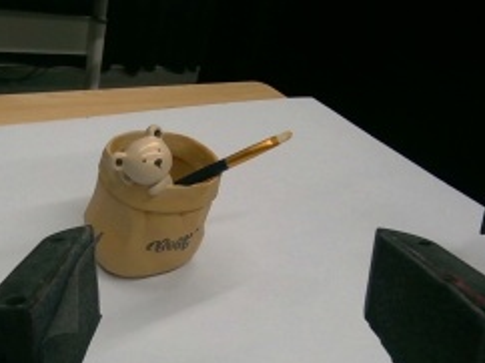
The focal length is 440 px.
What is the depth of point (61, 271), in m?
0.080
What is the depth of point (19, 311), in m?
0.067
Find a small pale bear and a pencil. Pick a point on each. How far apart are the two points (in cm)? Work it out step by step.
Small pale bear: pixel (145, 161), depth: about 23.6 cm
Pencil: pixel (253, 151), depth: about 27.2 cm
Difference in the image plane: about 6.5 cm
Depth difference = 27.2 - 23.6 = 3.6 cm
Distance = sqrt(difference in the image plane^2 + depth difference^2) = sqrt(6.5^2 + 3.6^2) = 7.4 cm
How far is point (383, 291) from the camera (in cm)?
9.5
